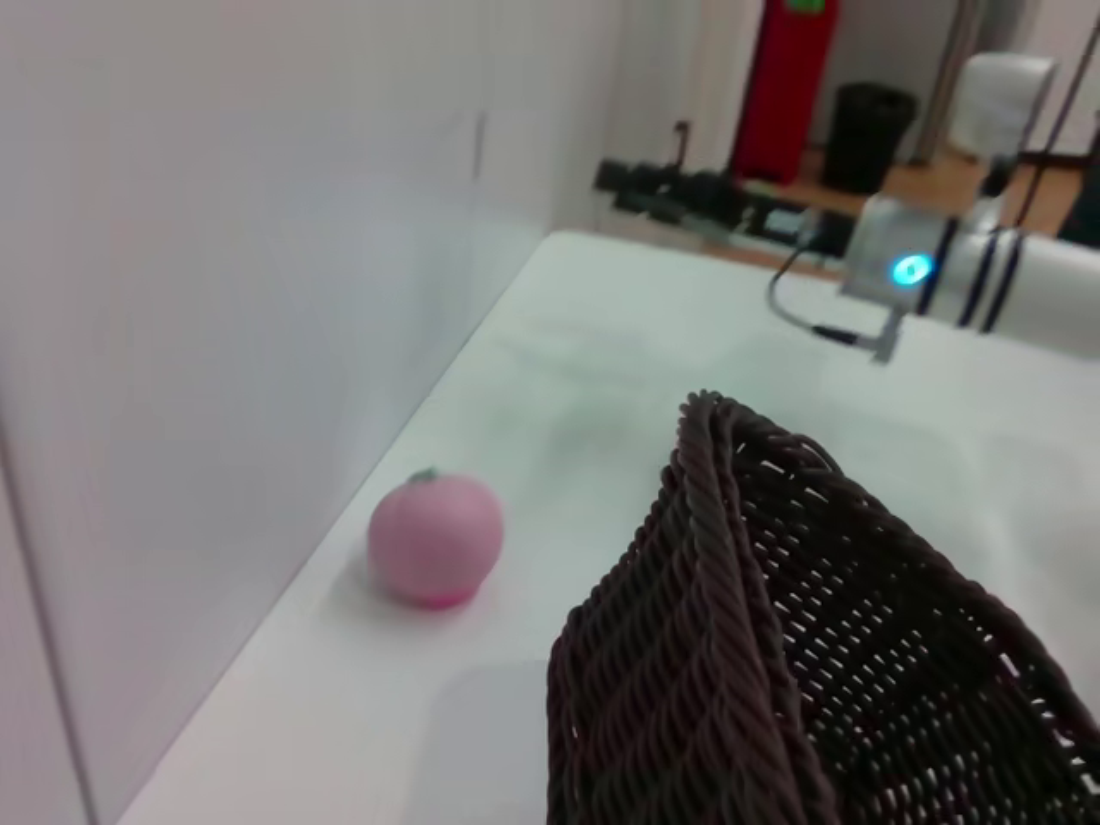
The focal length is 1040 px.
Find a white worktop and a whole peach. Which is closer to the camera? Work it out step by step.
White worktop: at (585, 396), depth ≈ 65.5 cm
Whole peach: at (439, 538), depth ≈ 47.3 cm
Compare the depths: 47.3 < 65.5
Closer: whole peach
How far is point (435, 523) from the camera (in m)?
0.47
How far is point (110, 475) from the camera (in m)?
0.35
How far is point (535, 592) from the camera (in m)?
0.51
